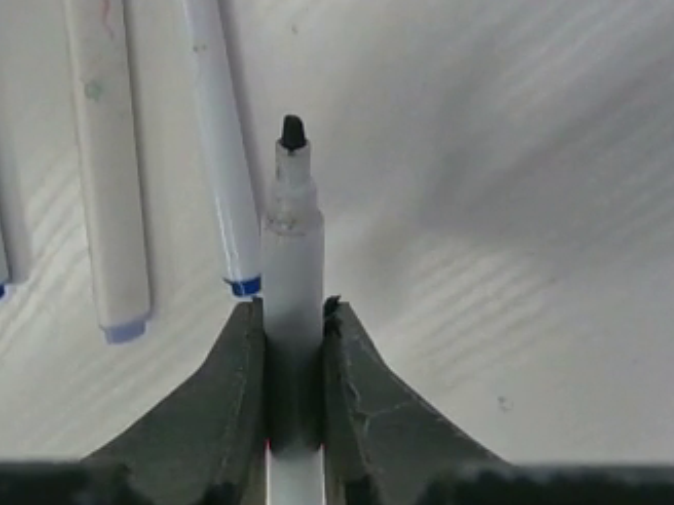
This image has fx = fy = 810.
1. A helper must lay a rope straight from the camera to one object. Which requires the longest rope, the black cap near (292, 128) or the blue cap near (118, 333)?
the blue cap
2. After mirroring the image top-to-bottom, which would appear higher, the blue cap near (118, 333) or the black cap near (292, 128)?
the blue cap
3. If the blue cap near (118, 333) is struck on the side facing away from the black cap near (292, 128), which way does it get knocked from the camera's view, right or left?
right
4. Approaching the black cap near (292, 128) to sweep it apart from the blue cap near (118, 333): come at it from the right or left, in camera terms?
left
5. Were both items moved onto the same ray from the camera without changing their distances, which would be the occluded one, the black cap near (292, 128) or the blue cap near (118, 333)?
the blue cap
